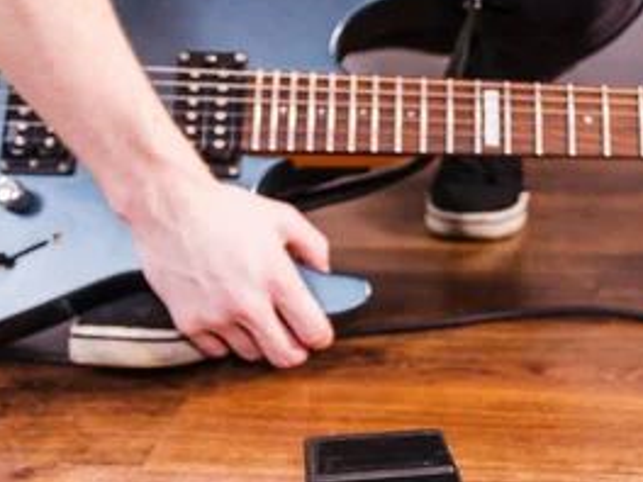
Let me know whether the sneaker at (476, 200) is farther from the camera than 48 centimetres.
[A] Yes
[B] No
[A]
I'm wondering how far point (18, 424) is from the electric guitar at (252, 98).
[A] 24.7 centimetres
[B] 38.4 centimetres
[A]
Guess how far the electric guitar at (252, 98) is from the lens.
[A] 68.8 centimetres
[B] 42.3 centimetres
[A]
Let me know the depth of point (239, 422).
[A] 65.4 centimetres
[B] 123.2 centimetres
[A]
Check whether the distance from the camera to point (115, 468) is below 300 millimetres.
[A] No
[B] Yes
[A]
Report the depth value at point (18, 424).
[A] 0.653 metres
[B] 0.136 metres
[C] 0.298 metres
[A]
